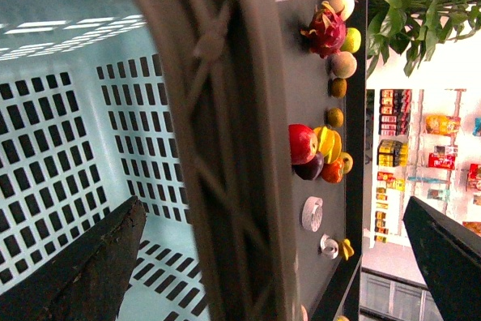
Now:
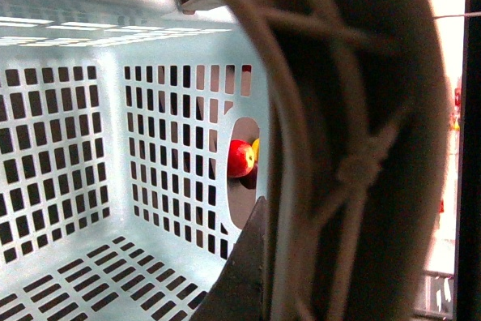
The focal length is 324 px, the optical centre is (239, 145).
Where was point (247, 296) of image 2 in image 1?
moved
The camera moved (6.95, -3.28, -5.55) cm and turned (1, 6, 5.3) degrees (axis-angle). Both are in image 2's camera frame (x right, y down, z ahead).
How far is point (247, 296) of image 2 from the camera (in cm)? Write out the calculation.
In image 1: it moved, so can't triangulate
Depth ~ 7.0 cm
